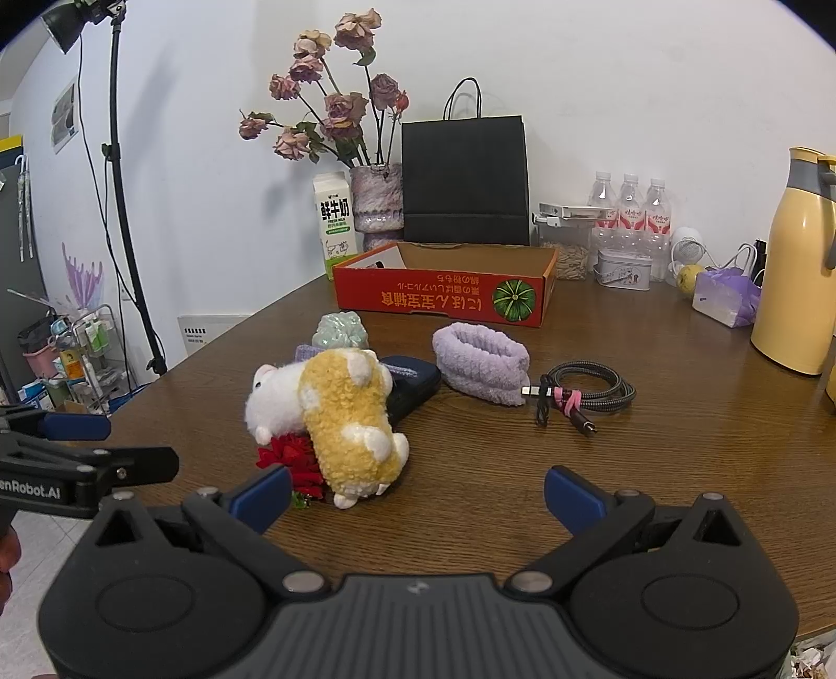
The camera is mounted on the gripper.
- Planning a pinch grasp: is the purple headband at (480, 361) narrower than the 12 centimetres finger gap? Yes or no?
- Yes
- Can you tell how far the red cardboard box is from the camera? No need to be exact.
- Roughly 49 centimetres
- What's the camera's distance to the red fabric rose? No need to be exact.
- Roughly 26 centimetres
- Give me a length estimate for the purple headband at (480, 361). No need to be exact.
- Roughly 9 centimetres
